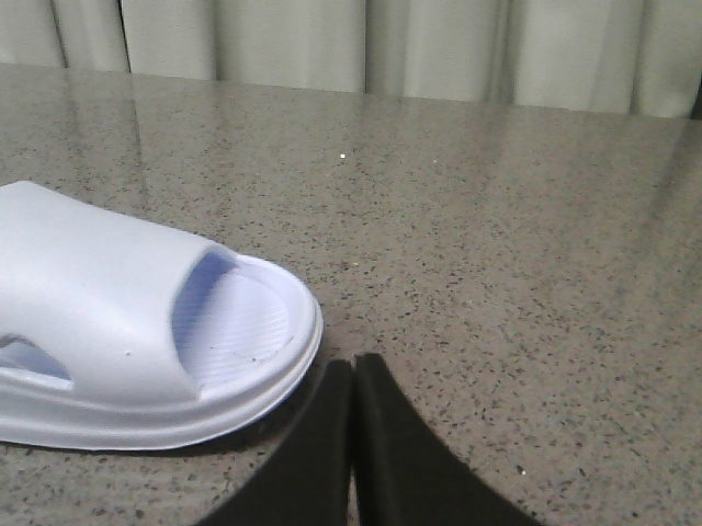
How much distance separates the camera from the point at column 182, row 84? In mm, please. 552 mm
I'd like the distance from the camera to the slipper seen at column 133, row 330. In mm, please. 159 mm
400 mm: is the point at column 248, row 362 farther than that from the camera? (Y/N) N
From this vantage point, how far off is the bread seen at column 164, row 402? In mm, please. not found
